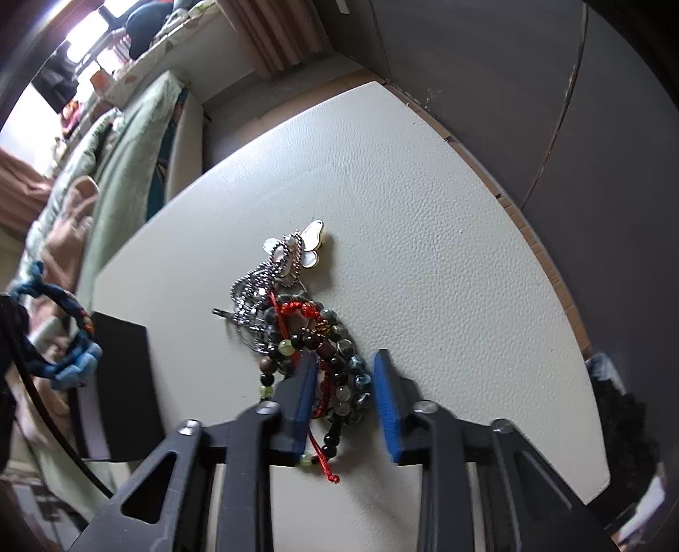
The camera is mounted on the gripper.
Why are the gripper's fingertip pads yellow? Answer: The pads on the gripper's fingertips are blue, not yellow.
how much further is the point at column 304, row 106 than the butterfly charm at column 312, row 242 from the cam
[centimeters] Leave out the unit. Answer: 75.5
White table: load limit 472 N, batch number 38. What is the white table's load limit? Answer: The white table's load limit is 472 N.
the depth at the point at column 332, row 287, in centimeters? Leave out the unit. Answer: 14.3
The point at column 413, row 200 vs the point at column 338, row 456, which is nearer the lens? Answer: point at column 338, row 456
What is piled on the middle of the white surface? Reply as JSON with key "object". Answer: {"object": "bracelets and chains"}
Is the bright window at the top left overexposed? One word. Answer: Yes
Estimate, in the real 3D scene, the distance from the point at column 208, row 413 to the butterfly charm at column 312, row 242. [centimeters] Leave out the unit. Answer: 13.1
